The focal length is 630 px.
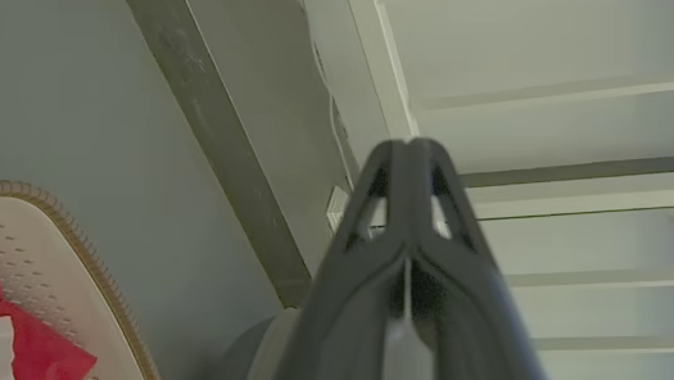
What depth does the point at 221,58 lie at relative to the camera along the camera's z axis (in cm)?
78.4

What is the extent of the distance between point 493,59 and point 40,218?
0.760 meters

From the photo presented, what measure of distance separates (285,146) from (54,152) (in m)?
0.371

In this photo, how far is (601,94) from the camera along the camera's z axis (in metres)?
0.836

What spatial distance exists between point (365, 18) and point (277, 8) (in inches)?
7.05

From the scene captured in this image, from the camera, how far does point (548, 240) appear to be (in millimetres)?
1227

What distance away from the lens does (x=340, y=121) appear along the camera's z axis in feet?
3.811

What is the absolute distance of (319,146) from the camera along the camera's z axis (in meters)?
1.066

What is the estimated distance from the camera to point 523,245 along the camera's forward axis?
4.104ft

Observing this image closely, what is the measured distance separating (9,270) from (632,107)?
0.926 metres

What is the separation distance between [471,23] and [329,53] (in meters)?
0.263

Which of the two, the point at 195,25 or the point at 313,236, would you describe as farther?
the point at 313,236

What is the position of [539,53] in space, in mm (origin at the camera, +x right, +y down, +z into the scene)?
(327, -221, 979)

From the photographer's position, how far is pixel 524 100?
877 mm

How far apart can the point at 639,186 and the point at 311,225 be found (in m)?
0.514

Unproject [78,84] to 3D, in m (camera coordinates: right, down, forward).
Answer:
(-0.265, -0.110, 0.658)

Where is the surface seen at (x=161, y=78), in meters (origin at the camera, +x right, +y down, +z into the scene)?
(-0.218, -0.139, 0.788)

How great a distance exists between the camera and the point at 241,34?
83.8 cm

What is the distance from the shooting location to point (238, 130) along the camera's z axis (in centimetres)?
83.2
